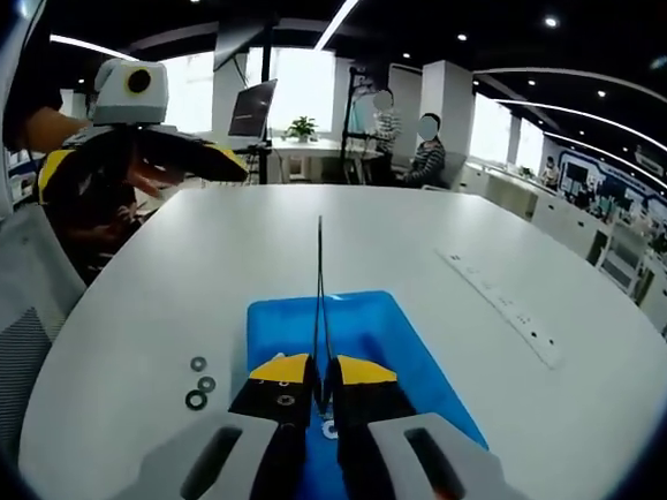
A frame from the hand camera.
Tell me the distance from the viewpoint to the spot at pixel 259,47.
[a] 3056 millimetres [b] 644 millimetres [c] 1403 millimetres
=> a
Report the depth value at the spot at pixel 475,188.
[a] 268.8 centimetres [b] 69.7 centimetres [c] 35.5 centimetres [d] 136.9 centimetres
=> a
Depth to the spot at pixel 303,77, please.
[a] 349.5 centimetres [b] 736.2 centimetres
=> a
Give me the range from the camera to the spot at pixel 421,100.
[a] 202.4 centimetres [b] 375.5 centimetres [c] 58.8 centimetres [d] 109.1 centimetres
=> b
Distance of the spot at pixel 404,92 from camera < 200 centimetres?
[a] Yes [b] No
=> b
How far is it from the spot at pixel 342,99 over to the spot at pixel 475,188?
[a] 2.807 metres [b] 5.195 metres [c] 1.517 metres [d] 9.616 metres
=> a
